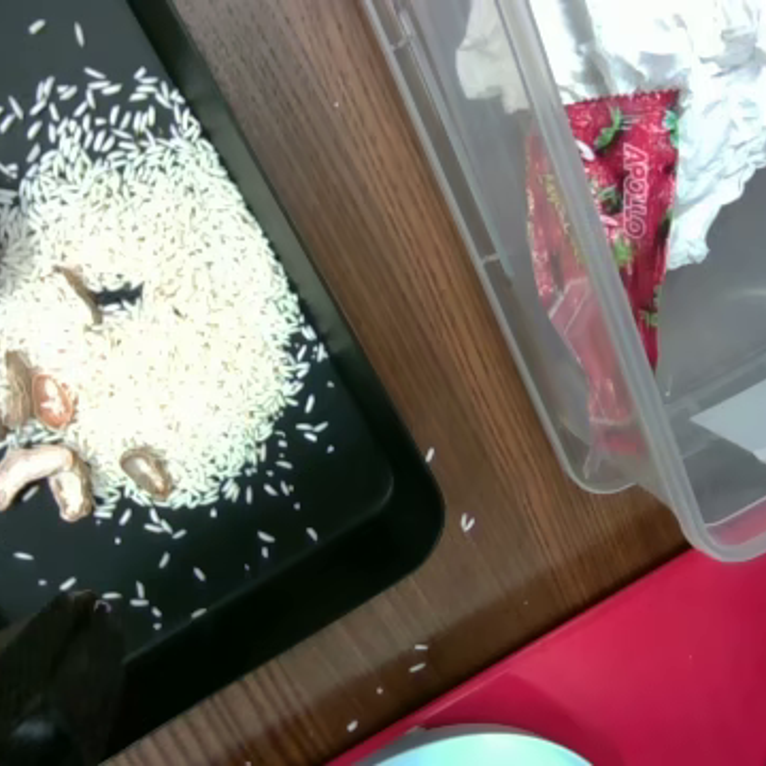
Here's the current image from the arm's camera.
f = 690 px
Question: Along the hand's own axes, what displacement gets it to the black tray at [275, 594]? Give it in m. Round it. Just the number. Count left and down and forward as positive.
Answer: [0.07, 0.12, 0.14]

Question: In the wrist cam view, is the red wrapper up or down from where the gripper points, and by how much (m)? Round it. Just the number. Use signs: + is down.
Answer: -0.05

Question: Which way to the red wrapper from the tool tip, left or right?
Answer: right

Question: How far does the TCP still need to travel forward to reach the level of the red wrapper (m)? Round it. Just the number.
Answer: 0.20

